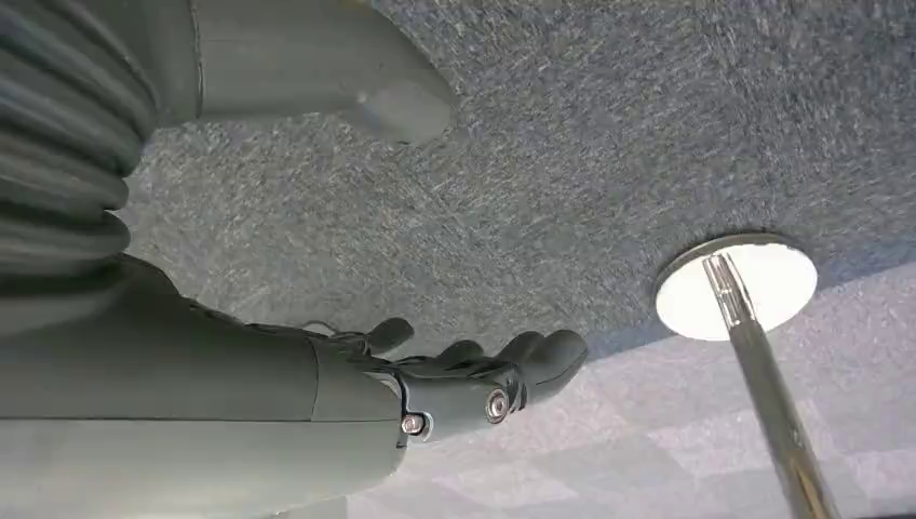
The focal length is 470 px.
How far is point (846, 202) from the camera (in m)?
0.870
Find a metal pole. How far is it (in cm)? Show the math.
Pixel: (757, 346)
Edges: (751, 397), (784, 384)
Size in the image = √((784 − 751)² + (397 − 384)²) = 35 px
True size ≈ 5.9 cm
Distance from the camera = focal length × true size / size in the image = 470 × 5.9 / 35 = 79.2 cm
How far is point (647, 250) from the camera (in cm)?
97.5
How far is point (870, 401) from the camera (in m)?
1.375
